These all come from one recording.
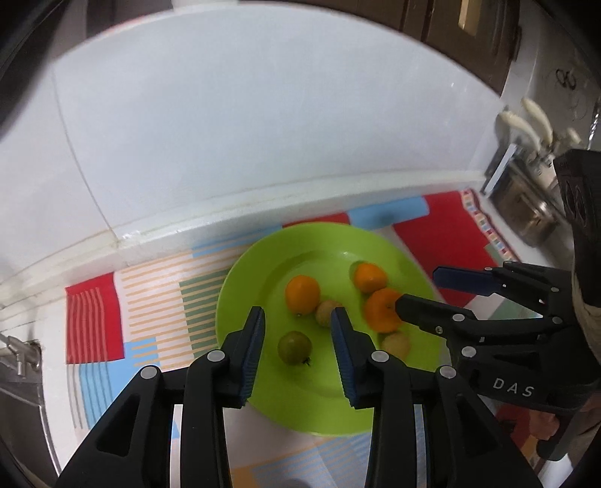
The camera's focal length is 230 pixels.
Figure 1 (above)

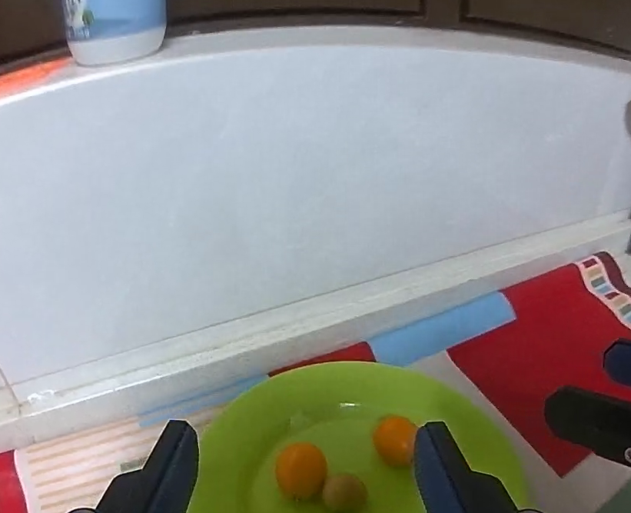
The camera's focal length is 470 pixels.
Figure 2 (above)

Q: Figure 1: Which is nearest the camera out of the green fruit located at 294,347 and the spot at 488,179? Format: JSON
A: {"value": "green fruit located at 294,347"}
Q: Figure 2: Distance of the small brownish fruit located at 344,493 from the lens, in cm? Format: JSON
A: {"value_cm": 25.3}
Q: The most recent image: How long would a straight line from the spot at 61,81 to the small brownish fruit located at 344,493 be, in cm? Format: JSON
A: {"value_cm": 28.1}
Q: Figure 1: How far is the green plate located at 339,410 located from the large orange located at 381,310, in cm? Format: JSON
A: {"value_cm": 9.4}
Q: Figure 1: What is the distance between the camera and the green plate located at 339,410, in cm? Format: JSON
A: {"value_cm": 15.2}
